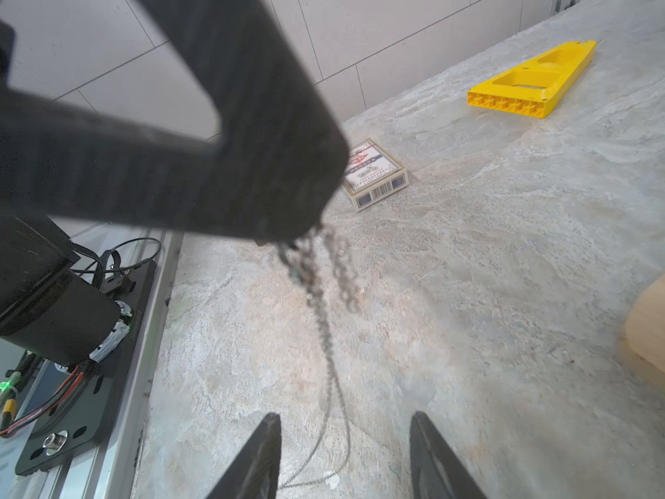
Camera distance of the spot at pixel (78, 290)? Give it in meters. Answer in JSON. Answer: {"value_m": 0.249}
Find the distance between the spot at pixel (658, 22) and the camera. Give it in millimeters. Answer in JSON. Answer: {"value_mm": 335}
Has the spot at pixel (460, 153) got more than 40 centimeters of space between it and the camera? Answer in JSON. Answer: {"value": false}
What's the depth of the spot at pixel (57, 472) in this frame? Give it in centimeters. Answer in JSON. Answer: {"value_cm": 20.6}
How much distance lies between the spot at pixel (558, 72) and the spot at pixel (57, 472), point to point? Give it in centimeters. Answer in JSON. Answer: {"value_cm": 57.2}
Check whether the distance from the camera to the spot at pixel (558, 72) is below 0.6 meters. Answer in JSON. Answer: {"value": true}
